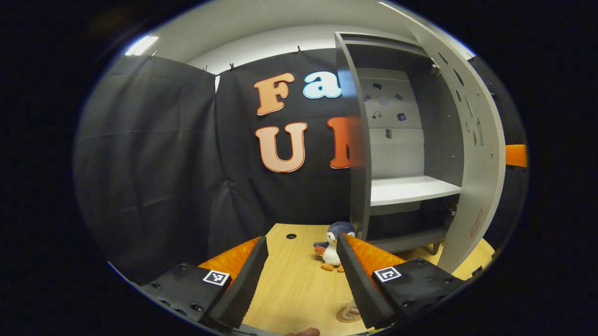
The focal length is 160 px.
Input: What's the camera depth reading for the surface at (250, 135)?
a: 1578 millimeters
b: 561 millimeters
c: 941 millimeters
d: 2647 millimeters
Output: c
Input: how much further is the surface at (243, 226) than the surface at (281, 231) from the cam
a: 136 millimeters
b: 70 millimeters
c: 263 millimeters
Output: a
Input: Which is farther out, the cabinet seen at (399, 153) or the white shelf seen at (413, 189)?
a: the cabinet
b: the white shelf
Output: a
